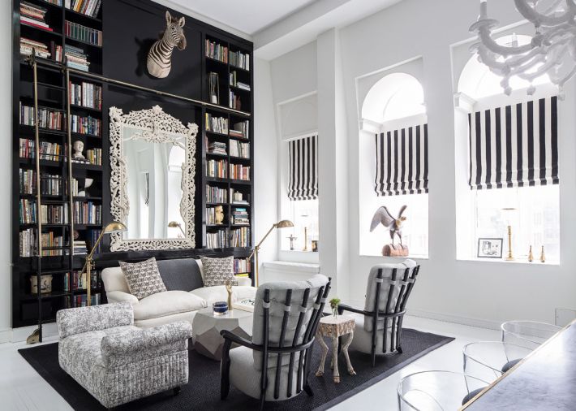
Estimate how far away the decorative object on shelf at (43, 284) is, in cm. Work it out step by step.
Edge pixels: (30, 284), (52, 284)
Physical size ≈ 26.1 cm
Size in the image = 52 - 30 = 22 px
Focal length ≈ 400 px
Distance from the camera = focal length · physical size / size in the image = 400 · 26.1 / 22 = 474.5 cm
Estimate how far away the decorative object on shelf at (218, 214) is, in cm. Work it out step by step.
Edge pixels: (219, 205), (219, 224)
Physical size ≈ 31.9 cm
Size in the image = 224 - 205 = 19 px
Distance from the camera = focal length · physical size / size in the image = 400 · 31.9 / 19 = 671.6 cm
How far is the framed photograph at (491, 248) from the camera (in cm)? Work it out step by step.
Edge pixels: (477, 248), (502, 248)
Physical size ≈ 33.7 cm
Size in the image = 502 - 477 = 25 px
Distance from the camera = focal length · physical size / size in the image = 400 · 33.7 / 25 = 539.2 cm
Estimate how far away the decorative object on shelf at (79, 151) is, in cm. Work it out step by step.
Edge pixels: (78, 140), (79, 160)
Physical size ≈ 25.9 cm
Size in the image = √((79 - 78)² + (160 - 140)²) = 20 px
Distance from the camera = focal length · physical size / size in the image = 400 · 25.9 / 20 = 518.0 cm
